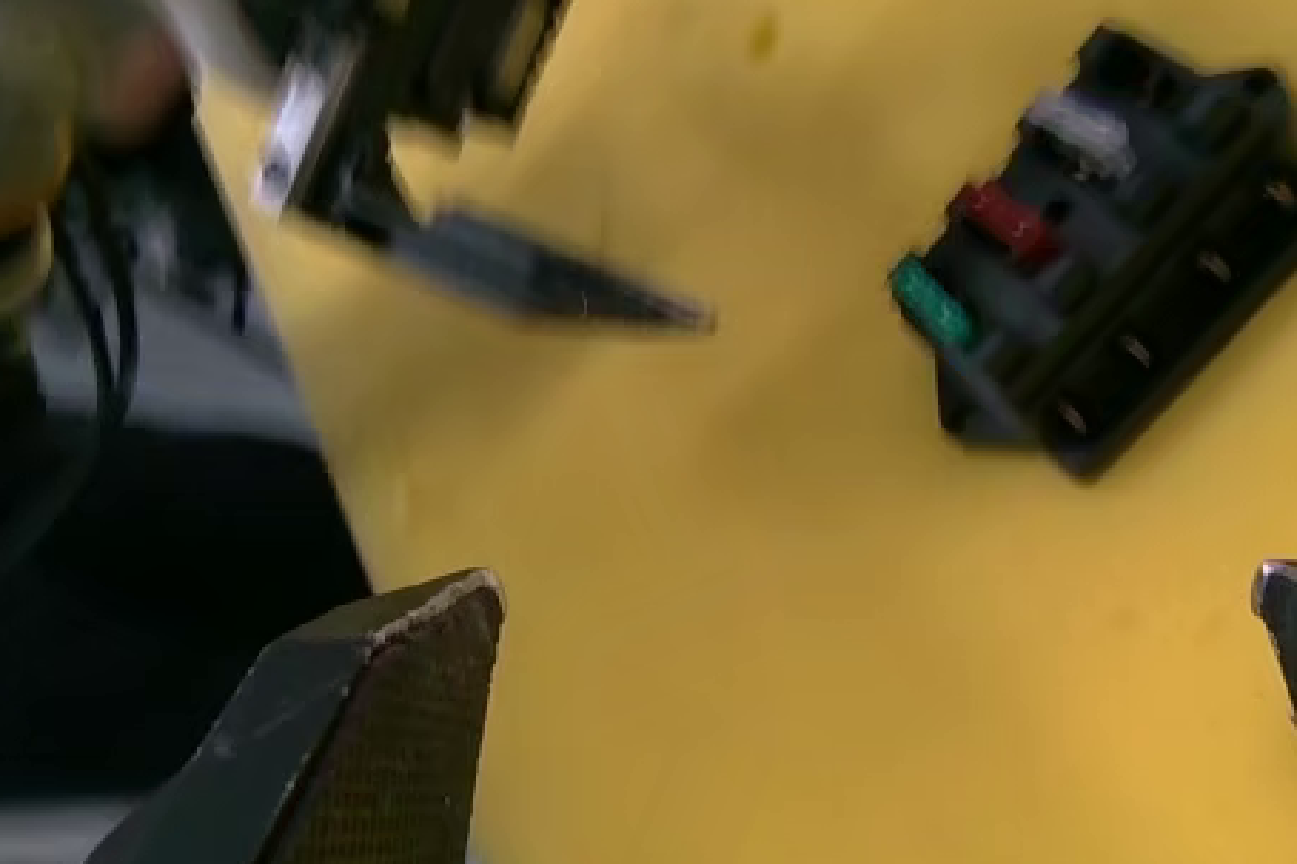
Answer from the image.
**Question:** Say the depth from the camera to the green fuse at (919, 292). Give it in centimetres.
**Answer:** Depth: 19.3 centimetres.

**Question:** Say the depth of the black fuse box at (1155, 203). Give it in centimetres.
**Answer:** Depth: 17.7 centimetres.

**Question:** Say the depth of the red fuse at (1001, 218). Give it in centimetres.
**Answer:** Depth: 18.6 centimetres.

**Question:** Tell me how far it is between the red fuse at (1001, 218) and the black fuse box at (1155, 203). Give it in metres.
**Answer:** ~0.025 metres

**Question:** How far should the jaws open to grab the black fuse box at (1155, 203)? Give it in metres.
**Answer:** That'd be about 0.048 metres.

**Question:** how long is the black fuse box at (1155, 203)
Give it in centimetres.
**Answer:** About 8.1 centimetres, I think.

